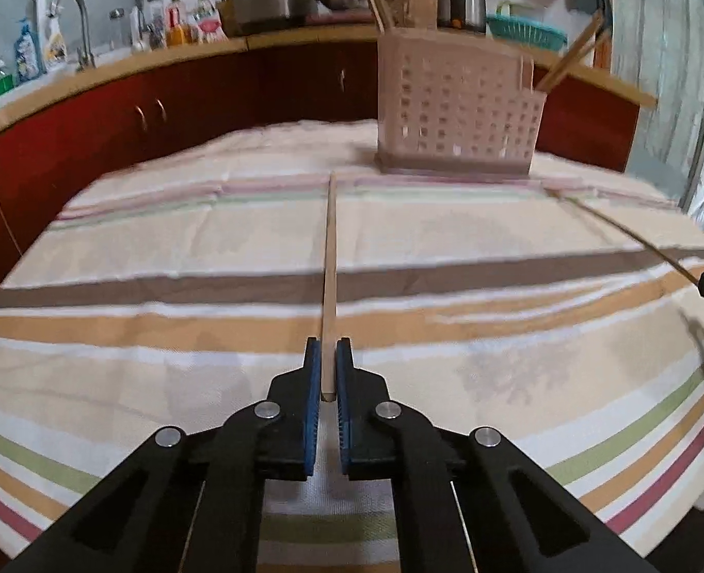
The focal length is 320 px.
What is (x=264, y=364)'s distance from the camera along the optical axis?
146mm

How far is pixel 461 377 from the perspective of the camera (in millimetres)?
143

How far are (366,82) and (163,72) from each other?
0.507 meters

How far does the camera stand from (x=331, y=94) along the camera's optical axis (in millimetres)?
749

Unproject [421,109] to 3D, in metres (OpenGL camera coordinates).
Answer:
(0.068, 0.164, -0.260)

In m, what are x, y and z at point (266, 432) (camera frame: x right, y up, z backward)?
(-0.021, -0.037, -0.072)

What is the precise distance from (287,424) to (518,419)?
110mm

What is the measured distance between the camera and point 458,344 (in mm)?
157

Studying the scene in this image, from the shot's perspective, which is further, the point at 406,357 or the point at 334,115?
the point at 334,115

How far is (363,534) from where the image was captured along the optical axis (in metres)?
0.091

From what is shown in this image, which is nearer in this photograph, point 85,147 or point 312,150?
point 312,150

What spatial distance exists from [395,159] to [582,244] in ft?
0.657

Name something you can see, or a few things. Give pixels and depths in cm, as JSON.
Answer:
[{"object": "striped cloth", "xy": [174, 246], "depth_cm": 21.4}]

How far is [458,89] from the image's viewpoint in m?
0.244

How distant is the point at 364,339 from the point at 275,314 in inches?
1.97

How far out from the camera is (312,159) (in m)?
0.335

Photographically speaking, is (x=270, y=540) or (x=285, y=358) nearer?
(x=270, y=540)

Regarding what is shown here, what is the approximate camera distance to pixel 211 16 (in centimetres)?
77.5
